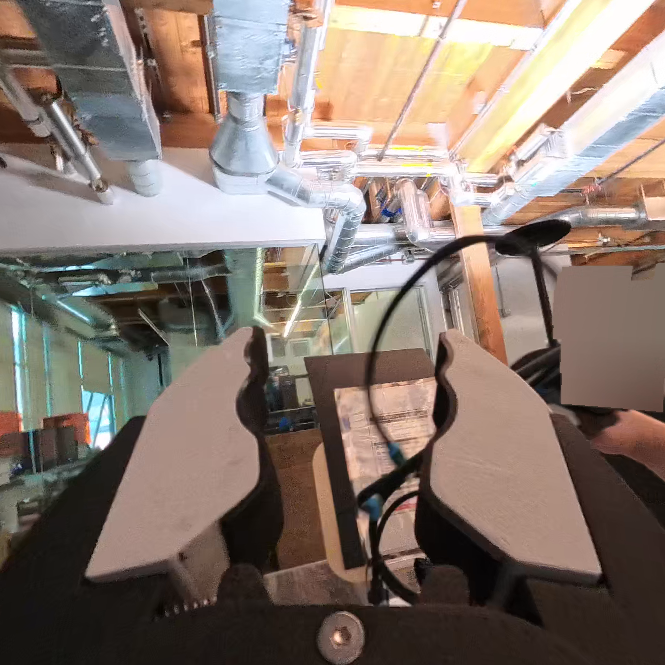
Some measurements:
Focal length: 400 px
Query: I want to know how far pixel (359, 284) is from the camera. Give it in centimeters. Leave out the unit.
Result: 462.8
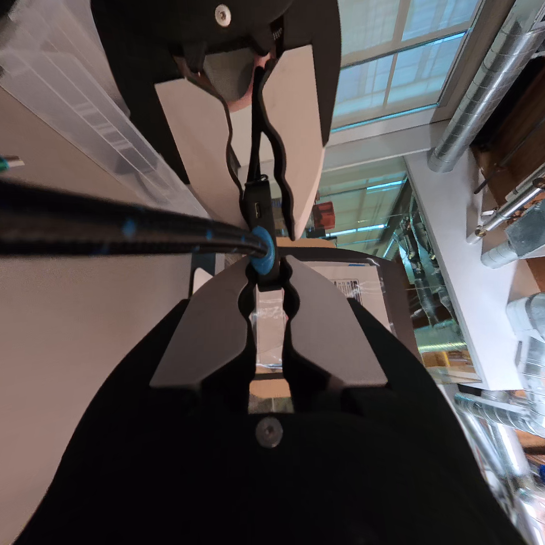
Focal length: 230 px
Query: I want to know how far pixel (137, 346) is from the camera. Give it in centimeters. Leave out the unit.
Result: 7.5
